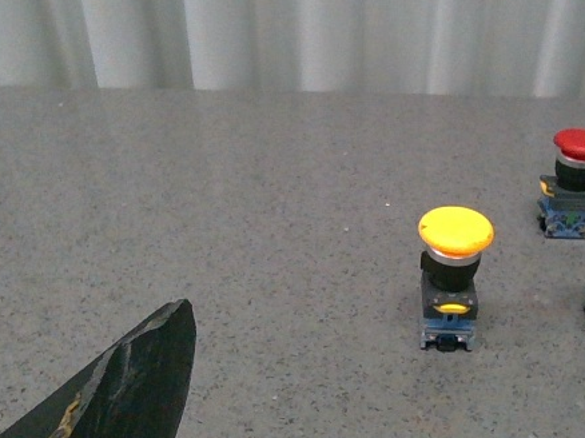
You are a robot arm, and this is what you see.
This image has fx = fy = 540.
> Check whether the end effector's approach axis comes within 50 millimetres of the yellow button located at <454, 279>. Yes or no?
no
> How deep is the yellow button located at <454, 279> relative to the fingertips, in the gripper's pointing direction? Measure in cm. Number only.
14.0
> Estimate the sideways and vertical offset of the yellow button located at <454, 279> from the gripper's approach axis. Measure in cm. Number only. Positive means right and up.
(4.2, -10.3)
